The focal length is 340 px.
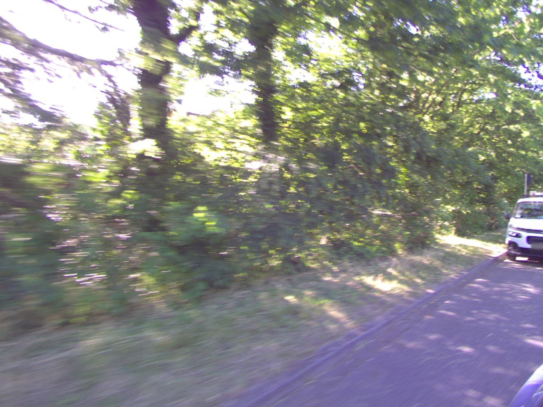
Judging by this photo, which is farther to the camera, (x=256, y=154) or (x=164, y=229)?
(x=256, y=154)

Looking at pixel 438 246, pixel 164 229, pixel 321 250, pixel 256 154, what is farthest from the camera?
pixel 438 246

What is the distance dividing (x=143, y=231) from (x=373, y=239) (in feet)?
16.7

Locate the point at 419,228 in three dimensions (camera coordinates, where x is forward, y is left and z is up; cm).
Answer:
(869, -378, -61)

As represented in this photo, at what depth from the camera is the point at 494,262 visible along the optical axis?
8.65m

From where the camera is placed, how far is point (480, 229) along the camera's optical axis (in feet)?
47.2

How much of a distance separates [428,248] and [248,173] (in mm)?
5579

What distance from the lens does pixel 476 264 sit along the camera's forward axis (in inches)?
307

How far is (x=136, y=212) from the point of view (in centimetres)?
420

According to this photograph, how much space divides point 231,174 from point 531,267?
25.1 ft

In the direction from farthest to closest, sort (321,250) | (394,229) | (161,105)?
(394,229) → (321,250) → (161,105)

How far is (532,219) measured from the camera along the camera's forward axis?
9.04m

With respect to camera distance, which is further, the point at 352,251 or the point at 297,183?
the point at 352,251

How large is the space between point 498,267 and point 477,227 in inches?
235

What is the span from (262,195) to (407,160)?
4.29 m

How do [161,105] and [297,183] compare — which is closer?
[161,105]

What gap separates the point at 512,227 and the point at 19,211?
10685 millimetres

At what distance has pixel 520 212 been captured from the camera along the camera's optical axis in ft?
31.6

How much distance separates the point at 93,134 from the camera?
1192 cm

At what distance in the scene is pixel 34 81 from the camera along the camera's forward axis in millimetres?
2901

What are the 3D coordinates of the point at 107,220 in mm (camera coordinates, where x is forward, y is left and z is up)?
(4124, 1975, -199)

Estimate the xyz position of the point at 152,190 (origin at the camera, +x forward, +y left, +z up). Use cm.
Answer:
(478, 166, 18)

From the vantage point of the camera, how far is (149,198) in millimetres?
4557
